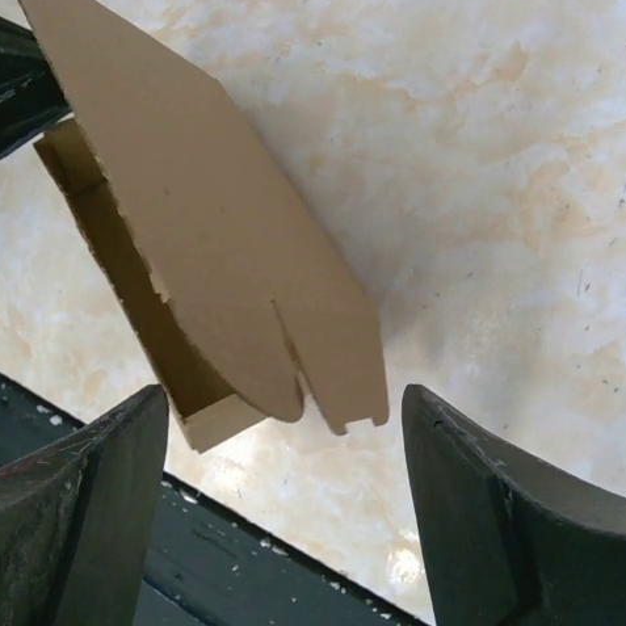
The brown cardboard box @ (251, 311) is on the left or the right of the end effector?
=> Left
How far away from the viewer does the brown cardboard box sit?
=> 18.0 centimetres
